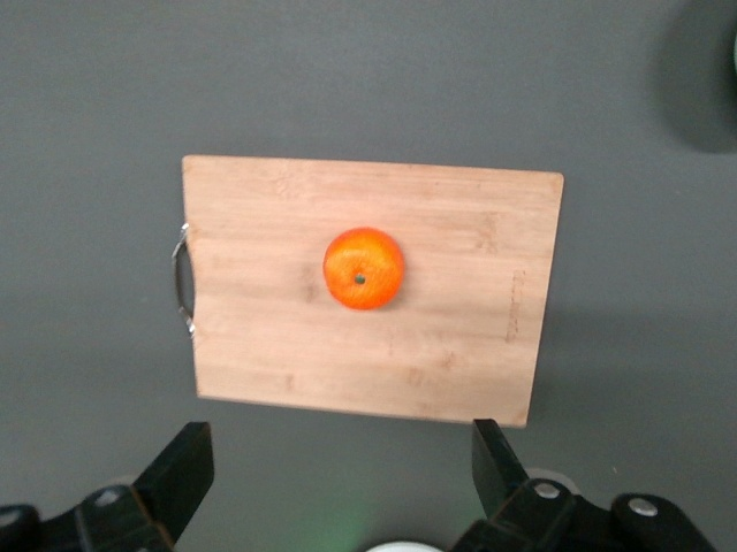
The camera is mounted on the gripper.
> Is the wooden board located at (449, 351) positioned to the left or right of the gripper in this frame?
My answer: right.
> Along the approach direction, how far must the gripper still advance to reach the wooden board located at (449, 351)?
25.3 cm more.
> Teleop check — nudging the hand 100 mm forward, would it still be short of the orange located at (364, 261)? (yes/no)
yes
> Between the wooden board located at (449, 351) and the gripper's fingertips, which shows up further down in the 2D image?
In the 2D image, the gripper's fingertips appear further down.
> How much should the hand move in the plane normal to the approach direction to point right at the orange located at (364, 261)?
The alignment correction needed for the orange located at (364, 261) in the end effector's frame is 0.4 cm to the right and 6.1 cm up.
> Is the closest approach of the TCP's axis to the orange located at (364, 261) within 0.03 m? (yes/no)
no
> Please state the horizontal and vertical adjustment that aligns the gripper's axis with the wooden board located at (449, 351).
It's 8.3 cm to the right and 2.6 cm down.
